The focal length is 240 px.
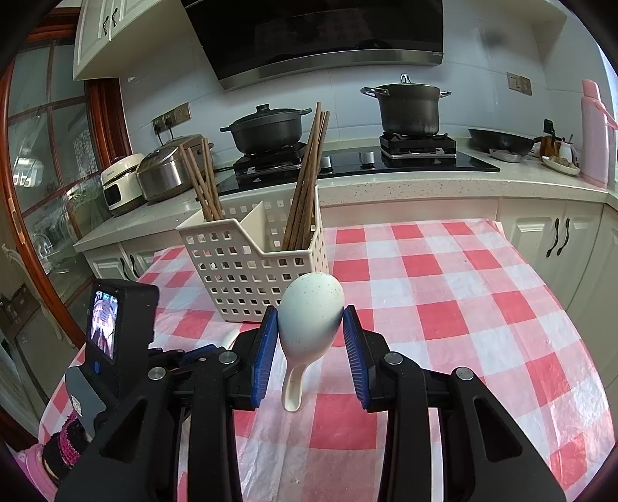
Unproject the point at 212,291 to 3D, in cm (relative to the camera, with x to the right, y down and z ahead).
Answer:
(-12.2, 4.5, 27.8)

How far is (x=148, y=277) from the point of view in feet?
1.526

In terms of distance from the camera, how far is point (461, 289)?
27.6cm

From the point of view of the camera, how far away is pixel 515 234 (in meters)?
0.453

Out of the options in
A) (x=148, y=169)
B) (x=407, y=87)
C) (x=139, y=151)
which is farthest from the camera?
(x=139, y=151)

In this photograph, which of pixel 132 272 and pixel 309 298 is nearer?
pixel 309 298

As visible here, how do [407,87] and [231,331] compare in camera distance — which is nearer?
[231,331]

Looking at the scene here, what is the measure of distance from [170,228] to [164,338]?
35.1cm

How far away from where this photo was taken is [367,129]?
0.885 meters

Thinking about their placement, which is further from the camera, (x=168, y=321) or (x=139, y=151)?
(x=139, y=151)

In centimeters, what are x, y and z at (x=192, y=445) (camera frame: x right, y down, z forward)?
(-3.0, 4.8, 4.0)

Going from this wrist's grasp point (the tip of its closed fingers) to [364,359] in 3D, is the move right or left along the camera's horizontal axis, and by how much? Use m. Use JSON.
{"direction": "right", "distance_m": 0.018}

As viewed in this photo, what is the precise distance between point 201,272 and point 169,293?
199 mm

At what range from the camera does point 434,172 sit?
17.76 inches

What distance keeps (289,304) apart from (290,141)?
0.660m

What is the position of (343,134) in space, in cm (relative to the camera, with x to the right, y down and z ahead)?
(13.8, -51.3, 91.2)

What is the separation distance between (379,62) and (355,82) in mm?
141

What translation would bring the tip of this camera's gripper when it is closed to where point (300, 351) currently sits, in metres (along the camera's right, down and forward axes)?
(-0.006, 0.014, -0.010)

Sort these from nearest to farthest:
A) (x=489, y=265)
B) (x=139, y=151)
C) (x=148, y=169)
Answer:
(x=489, y=265)
(x=148, y=169)
(x=139, y=151)

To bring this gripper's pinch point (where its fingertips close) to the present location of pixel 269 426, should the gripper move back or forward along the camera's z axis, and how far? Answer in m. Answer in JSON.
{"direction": "forward", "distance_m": 0.046}

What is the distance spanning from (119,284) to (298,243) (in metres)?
0.186

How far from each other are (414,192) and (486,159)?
41.6 centimetres

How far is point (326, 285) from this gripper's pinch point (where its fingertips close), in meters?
0.023

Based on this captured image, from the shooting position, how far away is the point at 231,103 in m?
0.875

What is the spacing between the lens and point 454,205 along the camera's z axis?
0.433 meters

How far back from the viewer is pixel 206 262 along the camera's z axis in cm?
25.1

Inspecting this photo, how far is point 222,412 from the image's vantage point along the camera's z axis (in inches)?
2.09
